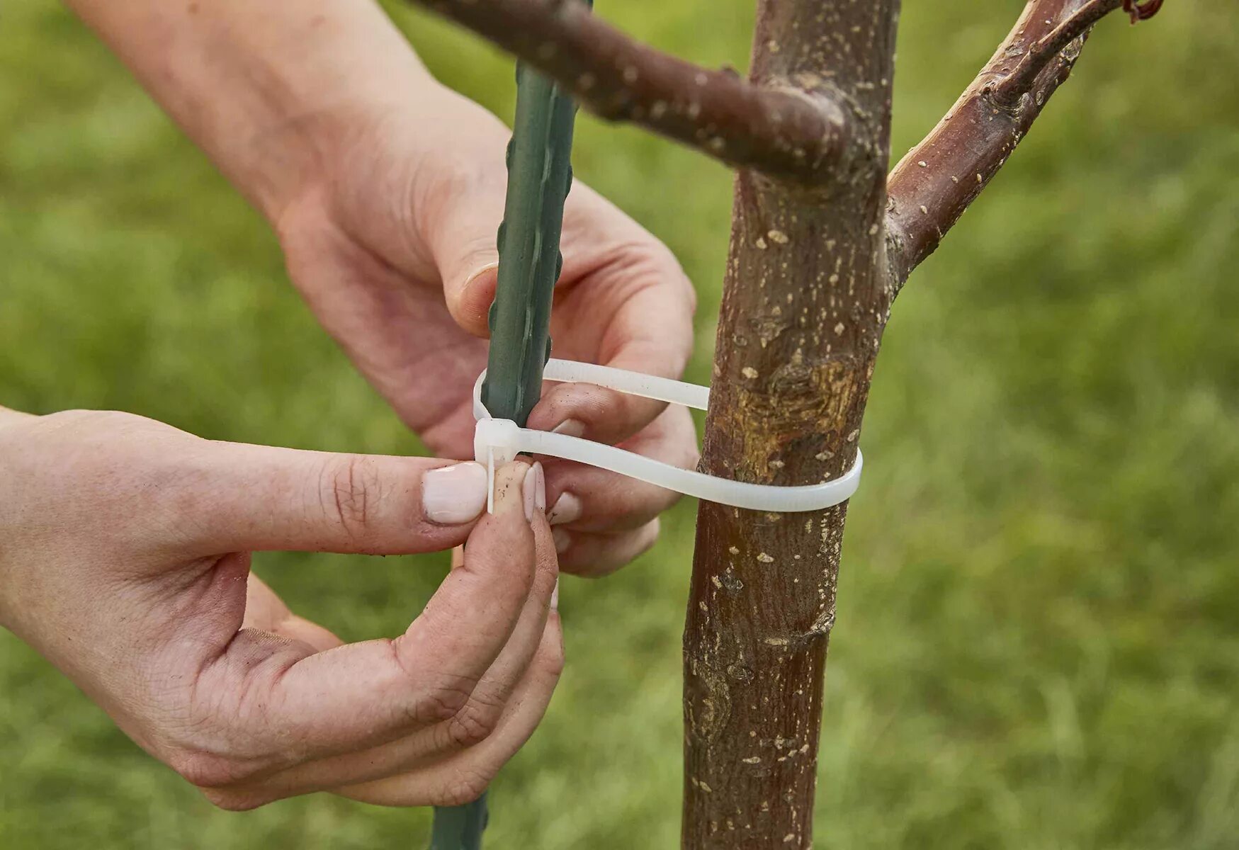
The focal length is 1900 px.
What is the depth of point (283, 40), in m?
0.614
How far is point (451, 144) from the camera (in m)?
0.566
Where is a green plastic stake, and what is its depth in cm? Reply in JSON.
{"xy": [529, 246], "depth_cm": 40.5}
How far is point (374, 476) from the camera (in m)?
0.439
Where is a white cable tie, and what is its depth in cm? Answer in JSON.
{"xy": [641, 467], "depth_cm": 42.9}
